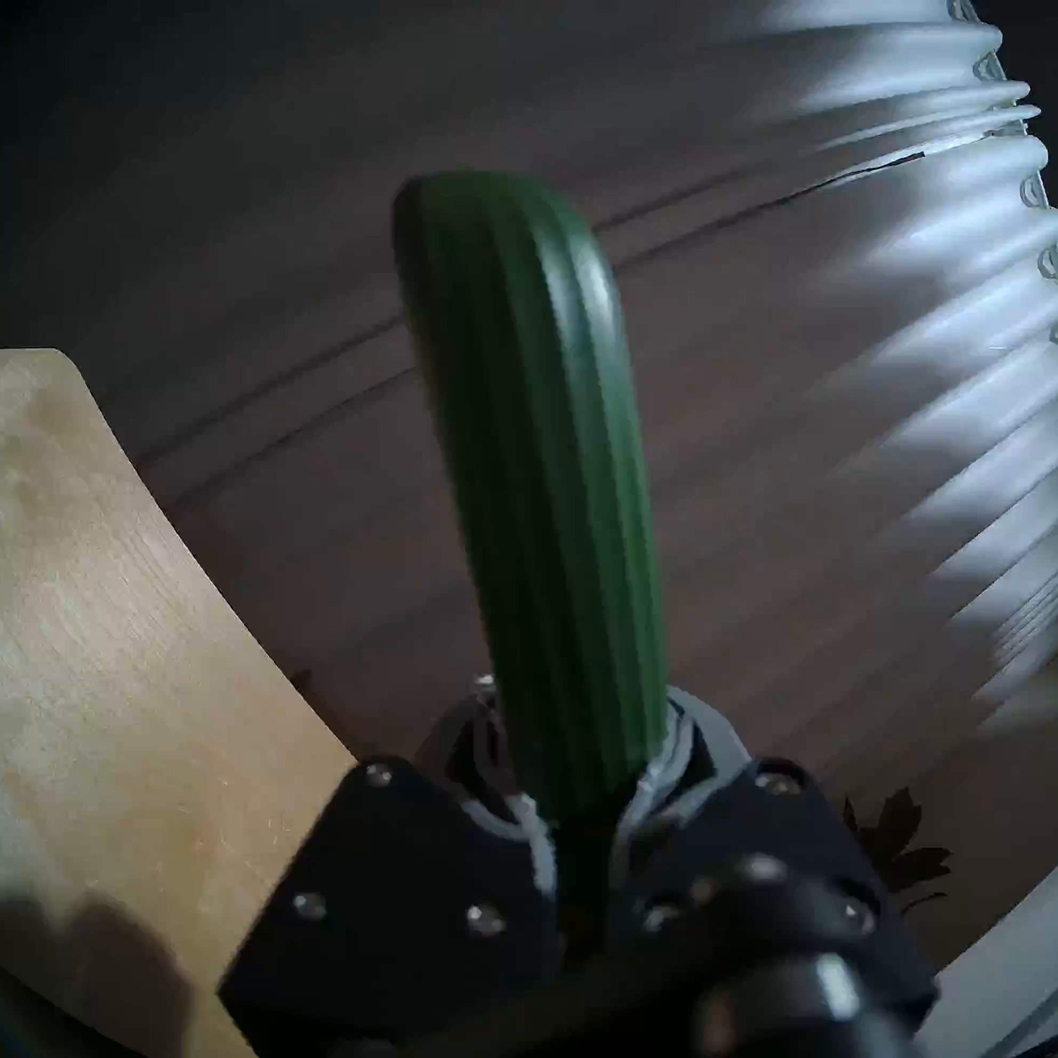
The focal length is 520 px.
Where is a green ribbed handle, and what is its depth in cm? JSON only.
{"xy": [509, 288], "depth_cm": 6.2}
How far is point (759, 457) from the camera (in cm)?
116.9
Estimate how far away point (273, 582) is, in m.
0.92
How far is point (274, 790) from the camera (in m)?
0.28
